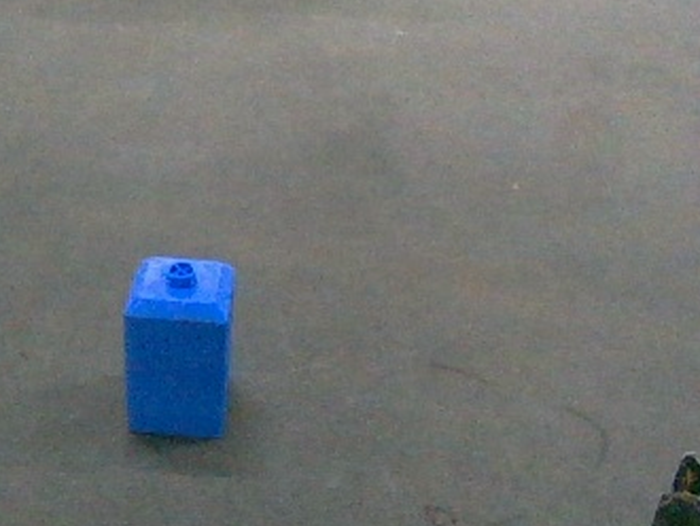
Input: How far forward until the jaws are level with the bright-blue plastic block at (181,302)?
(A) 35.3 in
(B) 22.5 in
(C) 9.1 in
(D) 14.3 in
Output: (C) 9.1 in
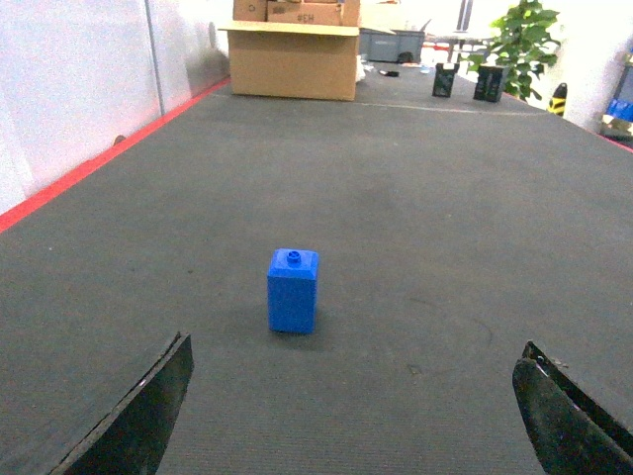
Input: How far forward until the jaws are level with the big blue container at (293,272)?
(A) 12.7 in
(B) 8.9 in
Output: (B) 8.9 in
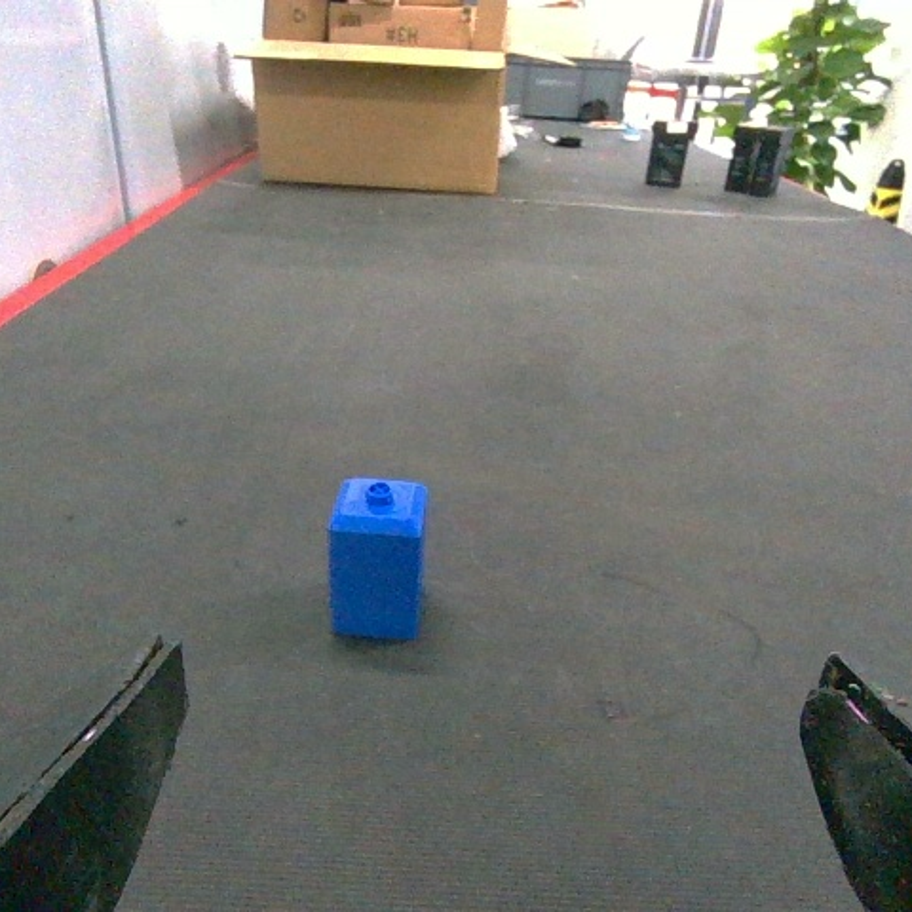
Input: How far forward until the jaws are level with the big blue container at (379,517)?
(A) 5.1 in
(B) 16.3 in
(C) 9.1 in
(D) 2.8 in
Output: (C) 9.1 in
